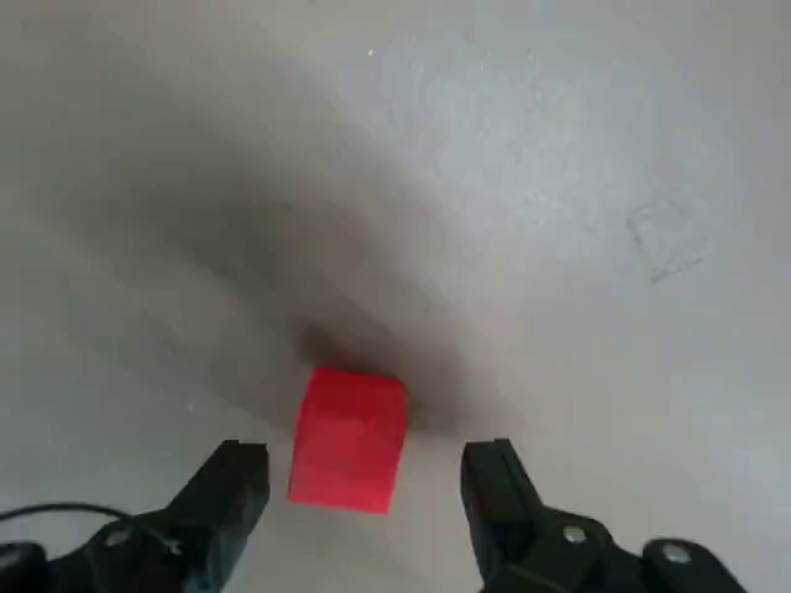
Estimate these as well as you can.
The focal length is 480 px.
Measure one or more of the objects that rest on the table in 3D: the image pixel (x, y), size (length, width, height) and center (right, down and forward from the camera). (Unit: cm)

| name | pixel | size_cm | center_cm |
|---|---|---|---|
| red cube | [350, 436] | [3.6, 3.4, 3.7] | [-1.6, 4.8, 16.9] |

